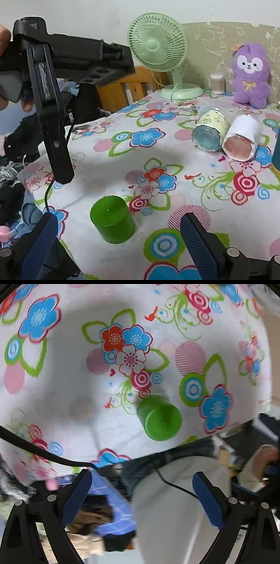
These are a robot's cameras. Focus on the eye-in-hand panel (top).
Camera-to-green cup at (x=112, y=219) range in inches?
About 7.7 inches

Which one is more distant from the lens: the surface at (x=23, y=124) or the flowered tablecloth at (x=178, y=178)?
The surface at (x=23, y=124)

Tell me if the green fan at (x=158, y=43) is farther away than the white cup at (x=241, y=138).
Yes

